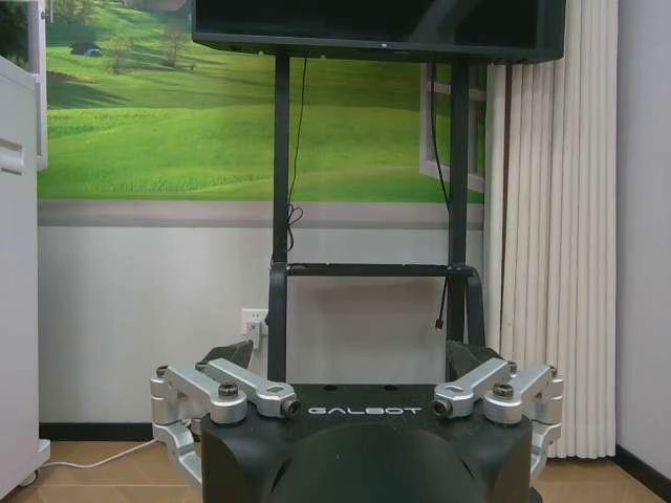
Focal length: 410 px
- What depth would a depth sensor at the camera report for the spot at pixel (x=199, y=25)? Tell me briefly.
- 39.2in, roughly.
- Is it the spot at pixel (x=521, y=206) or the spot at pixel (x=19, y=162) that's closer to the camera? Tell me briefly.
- The spot at pixel (x=19, y=162).
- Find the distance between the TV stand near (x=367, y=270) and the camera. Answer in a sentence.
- I'd say 40.3in.
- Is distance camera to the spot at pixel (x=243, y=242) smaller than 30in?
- no
